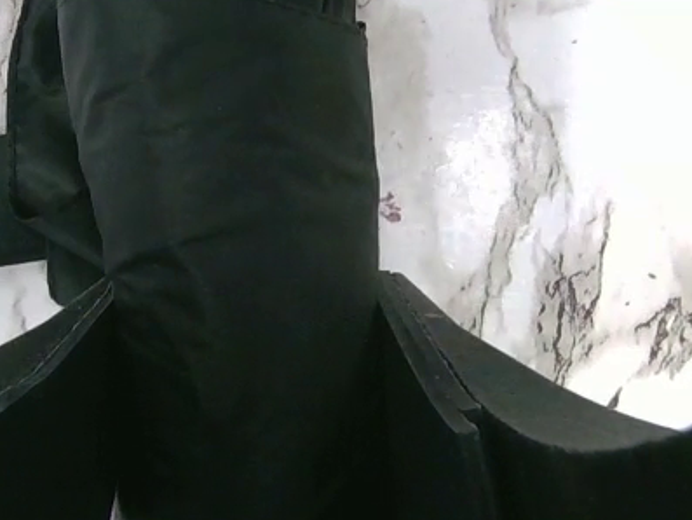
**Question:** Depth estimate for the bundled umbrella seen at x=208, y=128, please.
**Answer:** 4.2 in

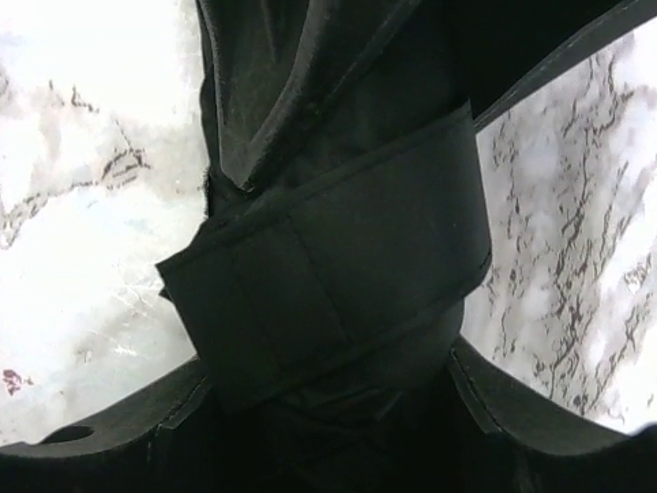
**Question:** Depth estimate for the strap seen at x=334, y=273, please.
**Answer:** 3.6 in

